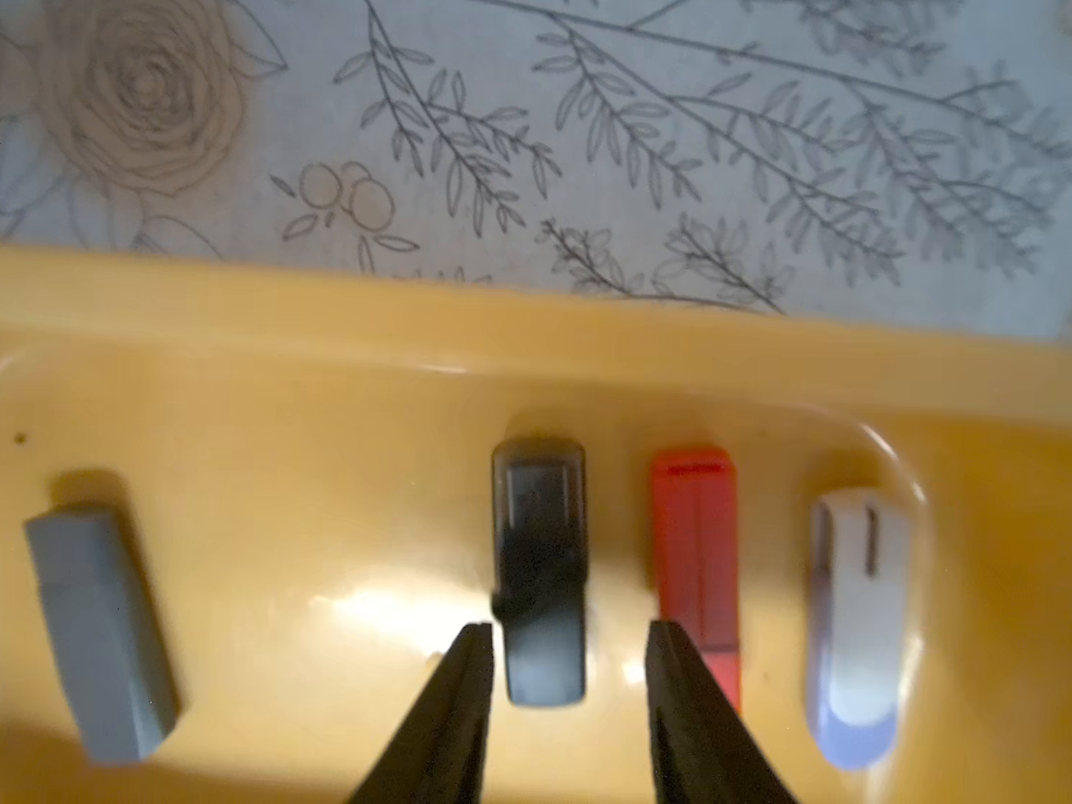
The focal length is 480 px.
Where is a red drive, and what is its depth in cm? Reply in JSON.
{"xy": [692, 476], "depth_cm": 9.7}
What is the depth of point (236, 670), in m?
0.11
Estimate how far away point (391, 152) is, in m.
0.10
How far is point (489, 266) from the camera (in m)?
0.10
